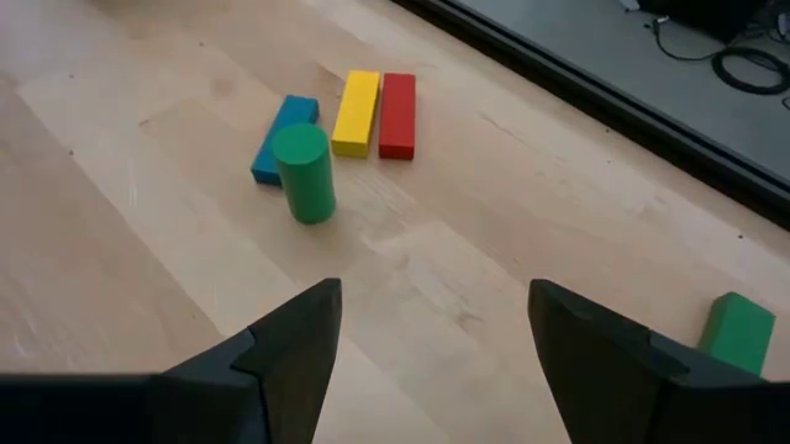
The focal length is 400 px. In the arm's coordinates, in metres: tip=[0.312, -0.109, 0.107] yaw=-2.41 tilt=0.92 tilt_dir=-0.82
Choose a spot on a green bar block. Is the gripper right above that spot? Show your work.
Green bar block: at (738, 327)
Spot straight below the gripper: (425, 379)
Error right in the image ≈ 0.172 m
Error up in the image ≈ 0.026 m
Image right, in the arm's axes = (cos(yaw), sin(yaw)) = (cos(-2.41), sin(-2.41)) = (-0.744, -0.668)
Image up, in the arm's axes = (-sin(yaw), cos(yaw)) = (0.668, -0.744)
Move = error right × image right + error up × image up = 0.172 × (-0.744, -0.668) + 0.026 × (0.668, -0.744) = (-0.111, -0.134) m
Goal = tip + move = (0.312, -0.109) + (-0.111, -0.134) = (0.201, -0.243) m
Distance to move = √((-0.111)² + (-0.134)²) = 0.174 m
Lined up (within 0.02 m)? 0.174 ≥ 0.02, so no
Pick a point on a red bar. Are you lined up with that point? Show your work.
Red bar: at (399, 91)
Spot straight below the gripper: (425, 379)
Error right in the image ≈ -0.014 m
Error up in the image ≈ 0.202 m
Image right, in the arm's axes = (cos(yaw), sin(yaw)) = (cos(-2.41), sin(-2.41)) = (-0.744, -0.668)
Image up, in the arm's axes = (-sin(yaw), cos(yaw)) = (0.668, -0.744)
Move = error right × image right + error up × image up = -0.014 × (-0.744, -0.668) + 0.202 × (0.668, -0.744) = (0.145, -0.141) m
Goal = tip + move = (0.312, -0.109) + (0.145, -0.141) = (0.457, -0.250) m
Distance to move = √(0.145² + (-0.141)²) = 0.202 m
Lined up (within 0.02 m)? 0.202 ≥ 0.02, so no
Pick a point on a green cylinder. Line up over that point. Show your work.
Green cylinder: at (300, 143)
Spot straight below the gripper: (425, 379)
Error right in the image ≈ -0.064 m
Error up in the image ≈ 0.106 m
Image right, in the arm's axes = (cos(yaw), sin(yaw)) = (cos(-2.41), sin(-2.41)) = (-0.744, -0.668)
Image up, in the arm's axes = (-sin(yaw), cos(yaw)) = (0.668, -0.744)
Move = error right × image right + error up × image up = -0.064 × (-0.744, -0.668) + 0.106 × (0.668, -0.744) = (0.118, -0.036) m
Goal = tip + move = (0.312, -0.109) + (0.118, -0.036) = (0.430, -0.145) m
Distance to move = √(0.118² + (-0.036)²) = 0.123 m
Lined up before the move (within 0.02 m)? 0.123 ≥ 0.02, so no
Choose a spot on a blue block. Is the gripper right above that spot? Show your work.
Blue block: at (298, 111)
Spot straight below the gripper: (425, 379)
Error right in the image ≈ -0.087 m
Error up in the image ≈ 0.179 m
Image right, in the arm's axes = (cos(yaw), sin(yaw)) = (cos(-2.41), sin(-2.41)) = (-0.744, -0.668)
Image up, in the arm's axes = (-sin(yaw), cos(yaw)) = (0.668, -0.744)
Move = error right × image right + error up × image up = -0.087 × (-0.744, -0.668) + 0.179 × (0.668, -0.744) = (0.184, -0.075) m
Goal = tip + move = (0.312, -0.109) + (0.184, -0.075) = (0.496, -0.184) m
Distance to move = √(0.184² + (-0.075)²) = 0.199 m
Lined up (within 0.02 m)? 0.199 ≥ 0.02, so no
